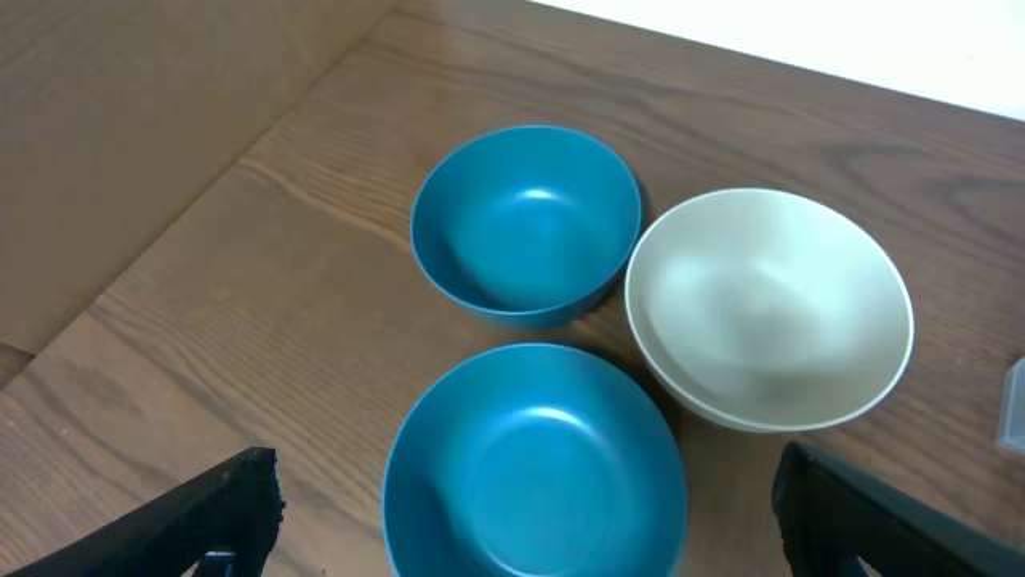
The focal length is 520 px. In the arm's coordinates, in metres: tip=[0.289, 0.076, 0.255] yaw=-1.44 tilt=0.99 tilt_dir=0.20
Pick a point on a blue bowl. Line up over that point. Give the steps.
Blue bowl: pixel (535, 489)
Going straight down, the gripper lands at: (555, 557)
Gap right in the image ≈ -0.012 m
Gap up in the image ≈ 0.040 m
Image right, in the arm's axes = (cos(yaw), sin(yaw)) = (cos(-1.44), sin(-1.44)) = (0.130, -0.991)
Image up, in the arm's axes = (-sin(yaw), cos(yaw)) = (0.991, 0.130)
Move = gap right · image right + gap up · image up = -0.012 · (0.130, -0.991) + 0.040 · (0.991, 0.130) = (0.038, 0.017) m
Goal = tip + move = (0.289, 0.076) + (0.038, 0.017) = (0.327, 0.093) m
Distance to move = √(0.038² + 0.017²) = 0.042 m
Already lined up (within 0.02 m)? 0.042 ≥ 0.02, so no
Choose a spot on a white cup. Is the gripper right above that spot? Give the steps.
White cup: pixel (771, 314)
Going straight down, the gripper lands at: (555, 557)
Gap right in the image ≈ 0.163 m
Gap up in the image ≈ 0.160 m
Image right, in the arm's axes = (cos(yaw), sin(yaw)) = (cos(-1.44), sin(-1.44)) = (0.130, -0.991)
Image up, in the arm's axes = (-sin(yaw), cos(yaw)) = (0.991, 0.130)
Move = gap right · image right + gap up · image up = 0.163 · (0.130, -0.991) + 0.160 · (0.991, 0.130) = (0.180, -0.141) m
Goal = tip + move = (0.289, 0.076) + (0.180, -0.141) = (0.469, -0.065) m
Distance to move = √(0.180² + (-0.141)²) = 0.229 m
Lined up (within 0.02 m)? 0.229 ≥ 0.02, so no
